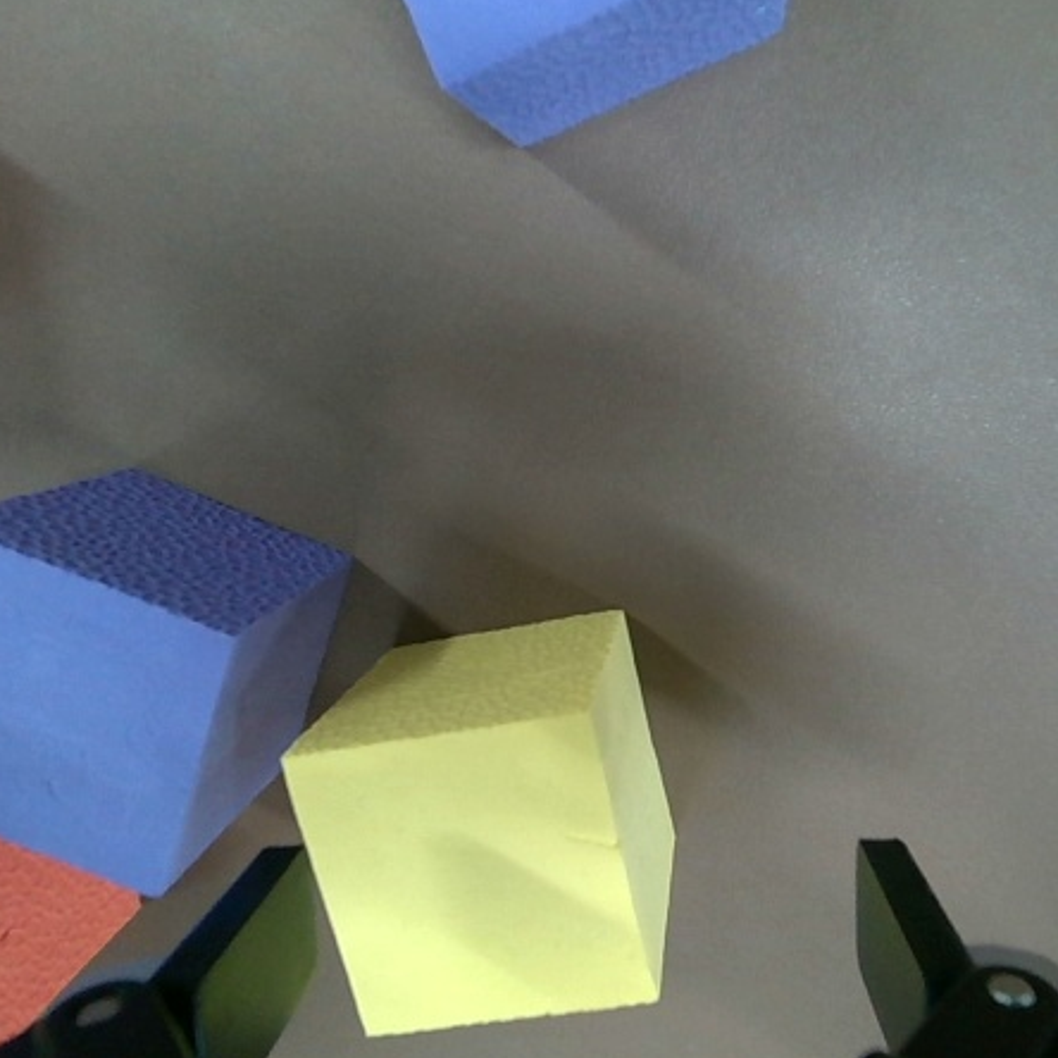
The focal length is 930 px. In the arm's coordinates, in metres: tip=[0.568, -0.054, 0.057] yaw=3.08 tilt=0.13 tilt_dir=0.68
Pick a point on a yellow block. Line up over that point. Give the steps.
Yellow block: at (487, 856)
Going straight down, the gripper lands at: (589, 844)
Gap right in the image ≈ -0.019 m
Gap up in the image ≈ -0.003 m
Image right, in the arm's axes = (cos(yaw), sin(yaw)) = (cos(3.08), sin(3.08)) = (-0.998, 0.062)
Image up, in the arm's axes = (-sin(yaw), cos(yaw)) = (-0.062, -0.998)
Move = gap right × image right + gap up × image up = -0.019 × (-0.998, 0.062) + (-0.003) × (-0.062, -0.998) = (0.019, 0.002) m
New position = tip + move = (0.568, -0.054) + (0.019, 0.002) = (0.587, -0.052) m
Distance to move = √(0.019² + 0.002²) = 0.019 m
Lined up before the move (within 0.02 m)? 0.019 < 0.02, so yes
